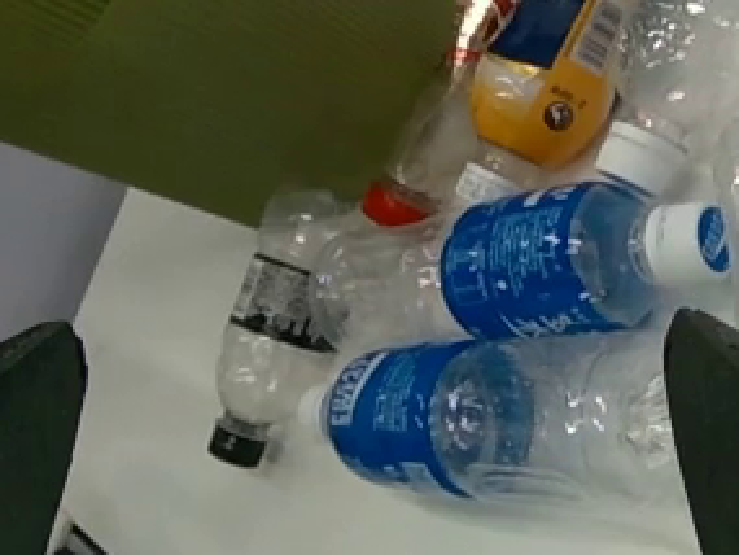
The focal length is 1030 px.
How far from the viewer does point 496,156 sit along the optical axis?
0.47 m

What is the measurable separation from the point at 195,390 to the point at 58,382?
21.92 inches

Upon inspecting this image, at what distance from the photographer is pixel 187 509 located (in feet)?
2.11

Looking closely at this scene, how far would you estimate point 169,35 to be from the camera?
51.0 centimetres

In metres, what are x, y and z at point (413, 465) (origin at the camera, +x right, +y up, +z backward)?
(0.018, -0.075, -0.422)

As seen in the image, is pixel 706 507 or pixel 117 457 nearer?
pixel 706 507

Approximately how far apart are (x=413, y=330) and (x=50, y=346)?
33.3 centimetres

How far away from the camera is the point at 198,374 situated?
2.275 ft

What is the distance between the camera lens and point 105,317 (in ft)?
2.77

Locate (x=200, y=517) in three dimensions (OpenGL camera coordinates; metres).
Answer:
(-0.101, -0.143, -0.631)

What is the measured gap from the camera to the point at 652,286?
0.39 m

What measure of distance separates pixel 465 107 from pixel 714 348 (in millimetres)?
390

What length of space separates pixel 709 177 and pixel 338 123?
0.766 ft

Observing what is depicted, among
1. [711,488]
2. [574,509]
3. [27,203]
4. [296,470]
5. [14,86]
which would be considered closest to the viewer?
[711,488]

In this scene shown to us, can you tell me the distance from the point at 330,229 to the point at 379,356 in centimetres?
11.9

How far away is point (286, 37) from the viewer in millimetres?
546

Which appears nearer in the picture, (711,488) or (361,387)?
(711,488)

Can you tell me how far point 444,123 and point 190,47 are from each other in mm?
135

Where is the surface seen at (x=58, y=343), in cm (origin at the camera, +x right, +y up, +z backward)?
(-4.2, -0.9, -14.0)

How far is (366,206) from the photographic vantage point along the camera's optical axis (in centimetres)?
53.6

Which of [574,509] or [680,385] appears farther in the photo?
[574,509]

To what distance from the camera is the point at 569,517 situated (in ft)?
1.38

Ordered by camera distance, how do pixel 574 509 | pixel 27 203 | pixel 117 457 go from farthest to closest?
1. pixel 27 203
2. pixel 117 457
3. pixel 574 509
